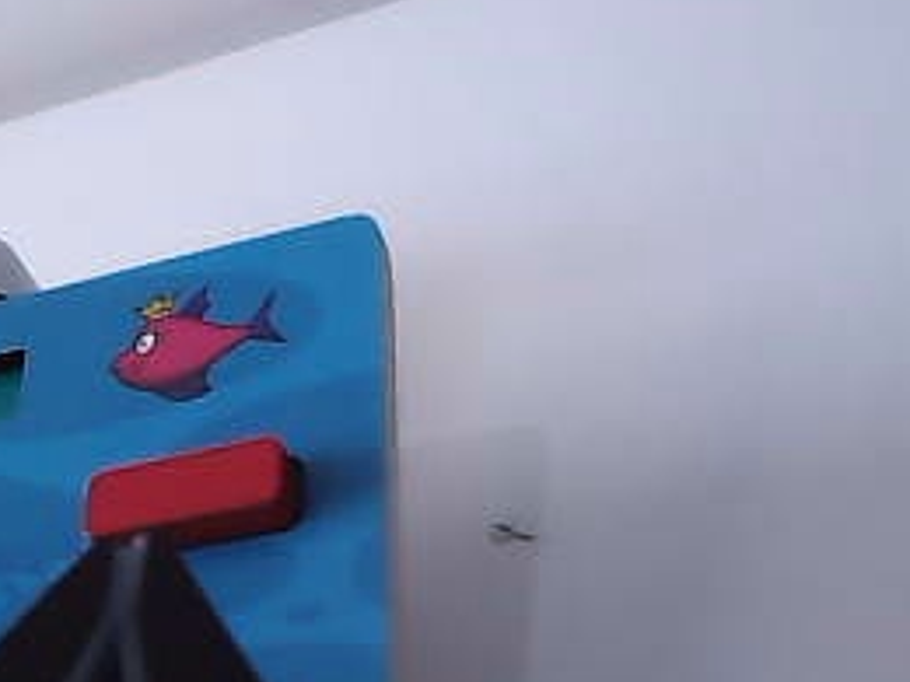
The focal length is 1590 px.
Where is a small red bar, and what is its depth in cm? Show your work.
Pixel: (229, 491)
Opposite edges: (86, 515), (300, 479)
Size in pixels = √((300 − 86)² + (515 − 479)²) = 217 px
True size ≈ 3.4 cm
Distance from the camera = focal length × true size / size in pixels = 1590 × 3.4 / 217 = 24.9 cm
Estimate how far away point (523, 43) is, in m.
0.49
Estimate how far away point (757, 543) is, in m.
0.28
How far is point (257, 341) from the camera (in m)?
0.27
